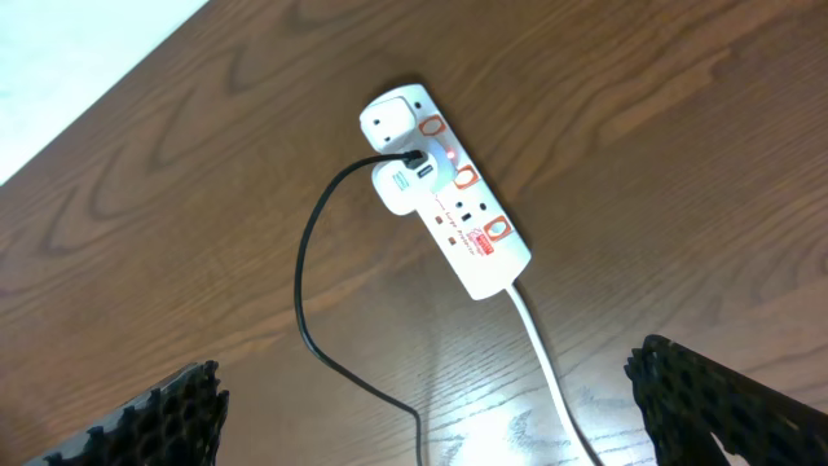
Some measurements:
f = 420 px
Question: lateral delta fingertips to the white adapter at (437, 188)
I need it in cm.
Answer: right 2.1 centimetres

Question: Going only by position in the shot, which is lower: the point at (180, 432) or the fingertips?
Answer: the point at (180, 432)

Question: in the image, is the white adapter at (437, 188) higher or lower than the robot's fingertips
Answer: higher

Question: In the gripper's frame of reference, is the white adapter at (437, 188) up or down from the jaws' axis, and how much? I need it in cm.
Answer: down 4.3 centimetres

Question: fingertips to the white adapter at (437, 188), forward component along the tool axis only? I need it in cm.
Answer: 26.4 centimetres

